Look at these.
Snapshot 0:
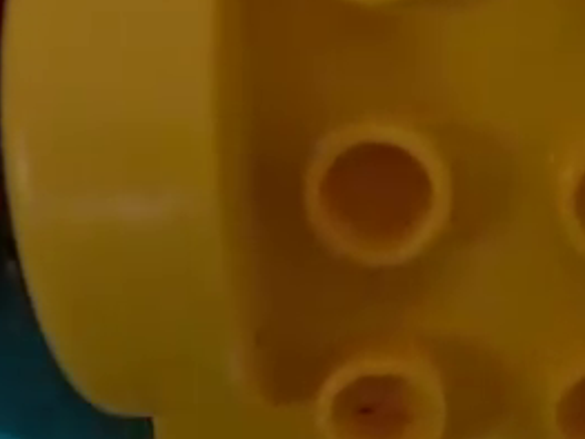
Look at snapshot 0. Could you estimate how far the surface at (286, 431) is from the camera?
6.3 centimetres.

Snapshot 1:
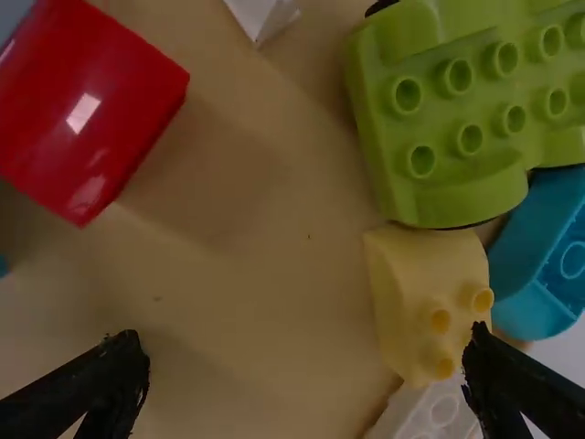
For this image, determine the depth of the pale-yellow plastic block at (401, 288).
10.1 centimetres.

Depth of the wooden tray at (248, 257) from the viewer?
10.3 centimetres.

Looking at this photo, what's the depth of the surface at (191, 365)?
10.4 centimetres.

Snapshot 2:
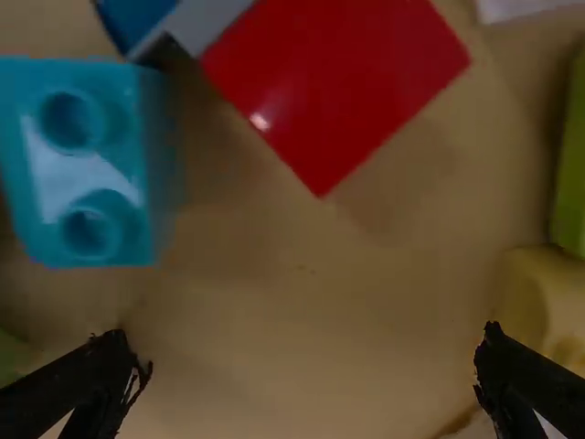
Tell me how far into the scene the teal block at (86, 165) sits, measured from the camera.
5.6 centimetres.

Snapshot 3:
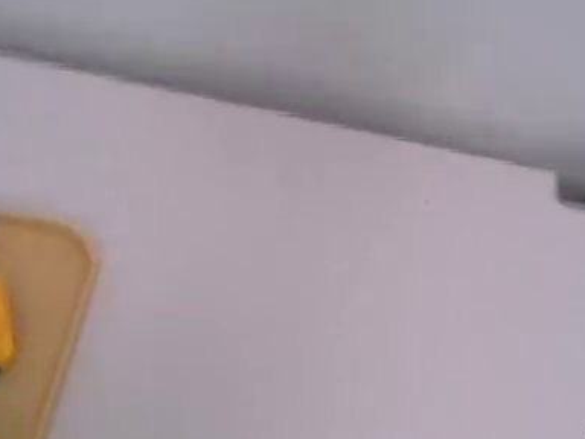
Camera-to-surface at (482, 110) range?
46.6 centimetres.

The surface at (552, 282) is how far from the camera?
43.0 centimetres.

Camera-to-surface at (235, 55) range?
45.2 centimetres.

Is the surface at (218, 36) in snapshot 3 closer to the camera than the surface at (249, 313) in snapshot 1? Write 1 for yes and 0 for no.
0

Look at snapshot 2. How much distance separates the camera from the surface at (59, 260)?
6.1 centimetres.

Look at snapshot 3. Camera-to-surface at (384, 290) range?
40.5 centimetres.

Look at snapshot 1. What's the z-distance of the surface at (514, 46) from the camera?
9.3 centimetres.

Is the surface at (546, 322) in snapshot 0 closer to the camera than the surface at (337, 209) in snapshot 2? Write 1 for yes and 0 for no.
1

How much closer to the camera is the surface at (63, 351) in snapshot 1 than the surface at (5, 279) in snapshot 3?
27.1 centimetres.

